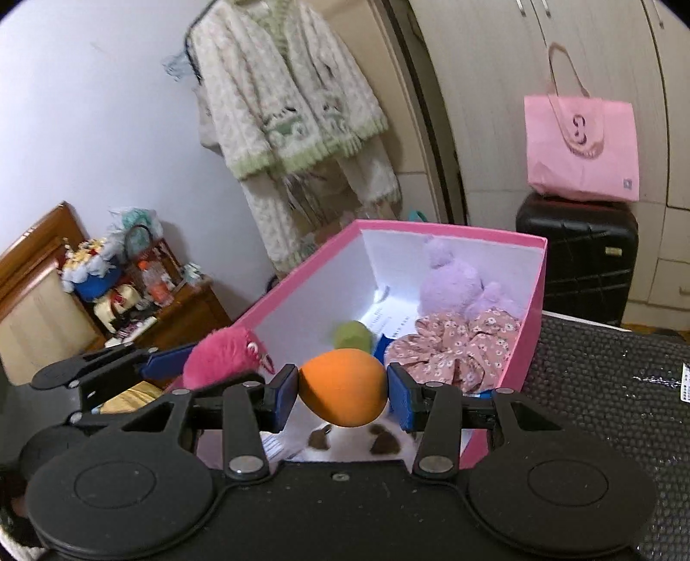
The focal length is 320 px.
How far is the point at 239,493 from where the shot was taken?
4.6 cm

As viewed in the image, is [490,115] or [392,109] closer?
[490,115]

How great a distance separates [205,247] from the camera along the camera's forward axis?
138.5 centimetres

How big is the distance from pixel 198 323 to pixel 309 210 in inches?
29.48

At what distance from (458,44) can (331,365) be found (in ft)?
3.133

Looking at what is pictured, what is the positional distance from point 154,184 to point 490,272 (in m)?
1.360

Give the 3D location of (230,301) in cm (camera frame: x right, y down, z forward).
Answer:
(-54.2, 0.7, 153.4)

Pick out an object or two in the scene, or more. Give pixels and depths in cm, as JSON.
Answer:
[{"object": "orange soft ball", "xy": [342, 389], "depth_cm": 13.0}, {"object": "purple plush", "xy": [452, 281], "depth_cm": 27.1}, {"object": "black suitcase", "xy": [578, 254], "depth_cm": 63.3}, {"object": "green ball", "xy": [351, 336], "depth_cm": 31.1}, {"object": "cluttered wooden nightstand", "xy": [173, 310], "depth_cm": 97.7}, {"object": "box", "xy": [452, 228], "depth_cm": 26.8}]

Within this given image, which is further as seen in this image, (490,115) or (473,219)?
(473,219)

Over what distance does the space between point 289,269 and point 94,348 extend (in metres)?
0.793

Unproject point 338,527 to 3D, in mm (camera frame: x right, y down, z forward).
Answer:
(0, 34, 40)

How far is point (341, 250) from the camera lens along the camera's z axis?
329 mm

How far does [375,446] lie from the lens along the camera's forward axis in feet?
0.570

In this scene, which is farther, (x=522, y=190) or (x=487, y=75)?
(x=522, y=190)

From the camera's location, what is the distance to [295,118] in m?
0.812

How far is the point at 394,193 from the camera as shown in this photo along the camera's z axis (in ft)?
3.959

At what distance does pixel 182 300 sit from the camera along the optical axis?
0.997 m

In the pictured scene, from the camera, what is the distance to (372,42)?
0.840 meters
